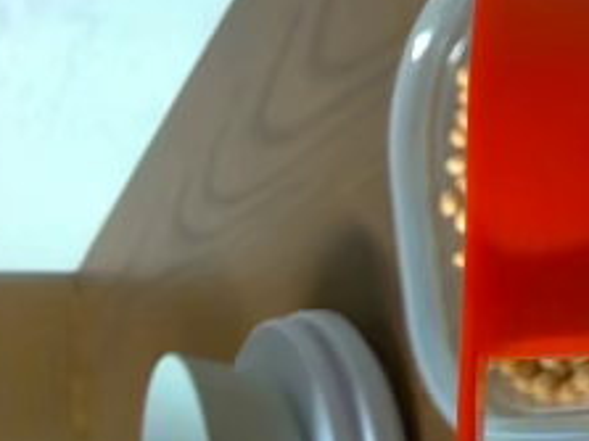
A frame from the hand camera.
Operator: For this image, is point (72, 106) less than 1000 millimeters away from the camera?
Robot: Yes
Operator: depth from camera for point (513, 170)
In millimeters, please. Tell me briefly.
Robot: The distance between the lens and point (513, 170) is 98 millimeters.
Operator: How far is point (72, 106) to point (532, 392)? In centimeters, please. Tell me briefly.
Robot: The direct distance between point (72, 106) and point (532, 392) works out to 60.6 centimeters.
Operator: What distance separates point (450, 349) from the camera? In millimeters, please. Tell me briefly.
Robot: In camera coordinates, point (450, 349) has a depth of 209 millimeters.
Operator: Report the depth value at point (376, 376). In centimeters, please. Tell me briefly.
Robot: Point (376, 376) has a depth from the camera of 37.1 centimeters.
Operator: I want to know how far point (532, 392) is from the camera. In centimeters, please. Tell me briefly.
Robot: Seen from the camera, point (532, 392) lies at a depth of 19.5 centimeters.
